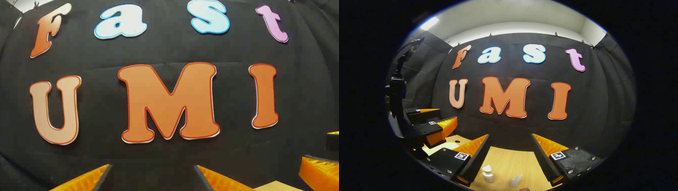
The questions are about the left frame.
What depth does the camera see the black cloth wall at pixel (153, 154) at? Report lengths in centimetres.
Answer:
Roughly 38.8 centimeters.
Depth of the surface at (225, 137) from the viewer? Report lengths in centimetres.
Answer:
It's 40.2 centimeters away.
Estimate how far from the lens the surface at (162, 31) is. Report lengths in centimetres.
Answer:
Its depth is about 43.1 centimeters.
